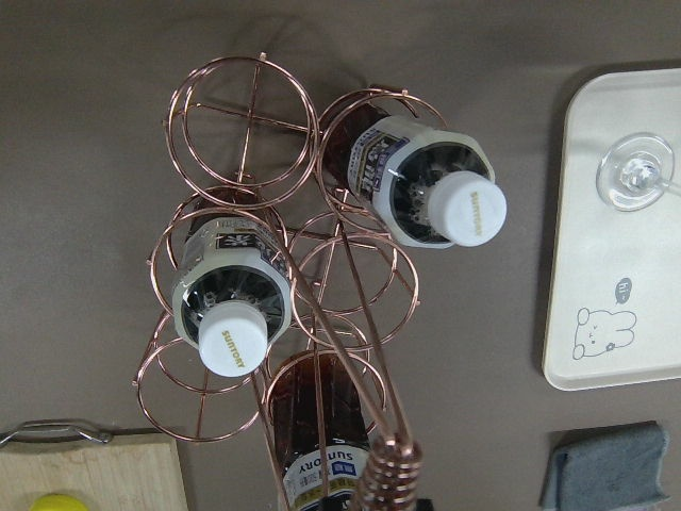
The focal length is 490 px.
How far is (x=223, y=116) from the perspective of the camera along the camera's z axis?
387 millimetres

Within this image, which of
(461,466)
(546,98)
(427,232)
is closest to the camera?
(427,232)

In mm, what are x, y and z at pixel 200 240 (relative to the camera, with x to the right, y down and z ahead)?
(-87, -11, 308)

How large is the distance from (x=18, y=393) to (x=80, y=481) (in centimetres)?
10.6

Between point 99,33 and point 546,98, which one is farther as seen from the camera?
point 546,98

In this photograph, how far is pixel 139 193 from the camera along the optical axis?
40.4 cm

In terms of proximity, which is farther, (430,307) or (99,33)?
(430,307)

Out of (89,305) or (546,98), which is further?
(89,305)

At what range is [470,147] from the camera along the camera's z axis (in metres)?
0.24

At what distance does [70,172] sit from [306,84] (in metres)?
0.20

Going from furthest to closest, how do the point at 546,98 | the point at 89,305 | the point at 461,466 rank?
the point at 461,466
the point at 89,305
the point at 546,98

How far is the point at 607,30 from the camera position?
0.39m

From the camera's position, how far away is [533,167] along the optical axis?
42.7 cm

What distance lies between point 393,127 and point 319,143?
111mm

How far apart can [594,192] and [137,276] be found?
408 millimetres

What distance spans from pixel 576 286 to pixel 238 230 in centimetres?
33.6

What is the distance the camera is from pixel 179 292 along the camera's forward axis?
0.26 meters

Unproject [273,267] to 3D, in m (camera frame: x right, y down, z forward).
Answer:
(-0.037, 0.005, 0.271)

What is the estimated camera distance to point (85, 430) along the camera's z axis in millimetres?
473

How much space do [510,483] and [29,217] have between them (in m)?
0.56

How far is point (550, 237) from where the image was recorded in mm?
453

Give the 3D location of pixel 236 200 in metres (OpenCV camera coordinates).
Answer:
(-0.084, -0.047, 0.398)

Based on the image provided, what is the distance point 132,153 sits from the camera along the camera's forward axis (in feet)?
1.29
